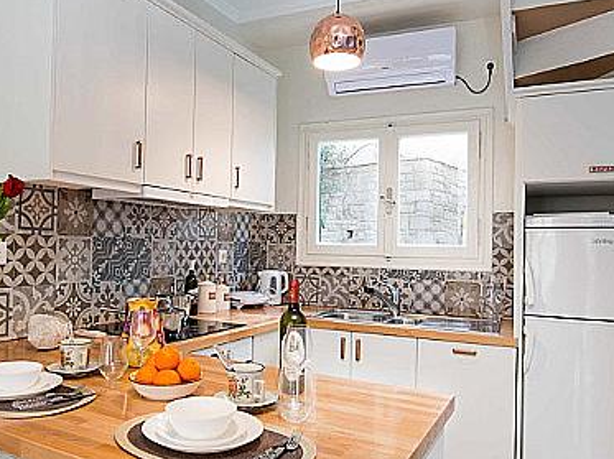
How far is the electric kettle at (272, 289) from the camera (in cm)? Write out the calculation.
Edge pixels: (273, 269), (273, 305)
Physical size ≈ 24.8 cm
Size in pixels = 305 − 269 = 36 px
Focal length ≈ 560 px
Depth = focal length × physical size / size in pixels = 560 × 24.8 / 36 = 385.8 cm
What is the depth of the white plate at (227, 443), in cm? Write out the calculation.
Edge pixels: (142, 433), (264, 431)
Physical size ≈ 24.7 cm
Size in pixels = √((264 − 142)² + (433 − 431)²) = 122 px
Depth = focal length × physical size / size in pixels = 560 × 24.7 / 122 = 113.4 cm
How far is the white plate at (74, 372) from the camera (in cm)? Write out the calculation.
Edge pixels: (45, 368), (100, 369)
Physical size ≈ 16.9 cm
Size in pixels = √((100 − 45)² + (369 − 368)²) = 55 px
Depth = focal length × physical size / size in pixels = 560 × 16.9 / 55 = 172.1 cm
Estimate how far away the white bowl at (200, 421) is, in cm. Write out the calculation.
Edge pixels: (164, 412), (236, 411)
Physical size ≈ 14.3 cm
Size in pixels = √((236 − 164)² + (412 − 411)²) = 72 px
Depth = focal length × physical size / size in pixels = 560 × 14.3 / 72 = 111.2 cm
